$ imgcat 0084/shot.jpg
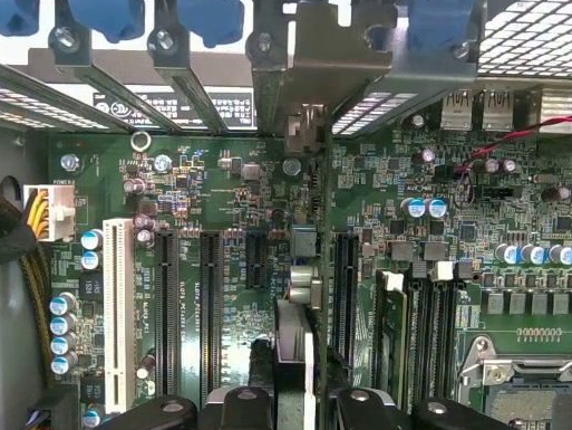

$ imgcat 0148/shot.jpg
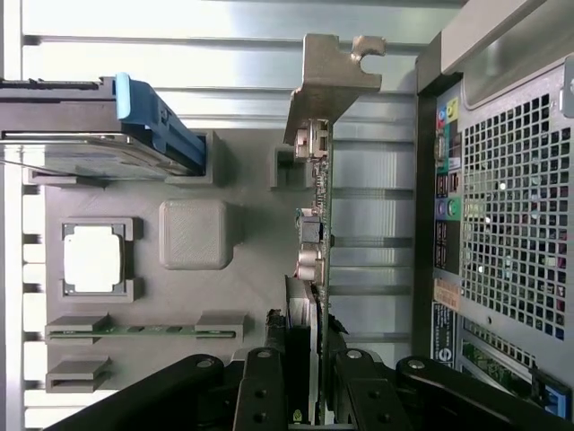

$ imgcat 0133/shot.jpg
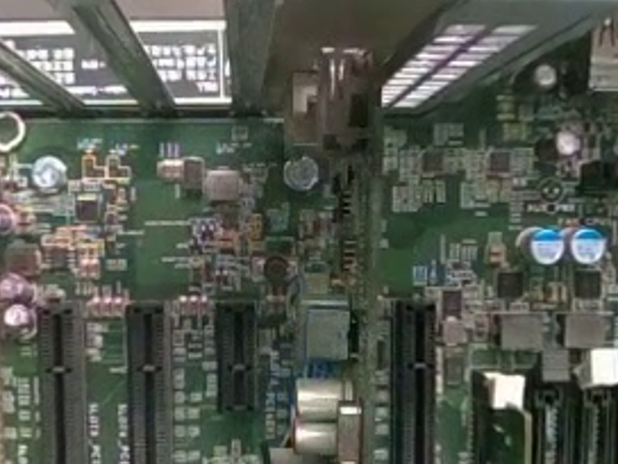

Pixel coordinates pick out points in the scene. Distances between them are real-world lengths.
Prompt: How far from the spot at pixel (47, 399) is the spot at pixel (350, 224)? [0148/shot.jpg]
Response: About 0.29 m apart.

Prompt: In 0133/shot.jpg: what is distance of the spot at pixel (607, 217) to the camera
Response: About 0.22 m.

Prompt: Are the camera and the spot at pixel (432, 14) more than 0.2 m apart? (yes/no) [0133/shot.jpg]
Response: No.

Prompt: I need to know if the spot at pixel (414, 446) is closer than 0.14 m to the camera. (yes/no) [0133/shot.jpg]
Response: No.

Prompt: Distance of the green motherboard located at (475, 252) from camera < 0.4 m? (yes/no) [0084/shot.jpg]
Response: Yes.

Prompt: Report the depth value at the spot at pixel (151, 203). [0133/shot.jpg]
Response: 0.21 m from the camera.

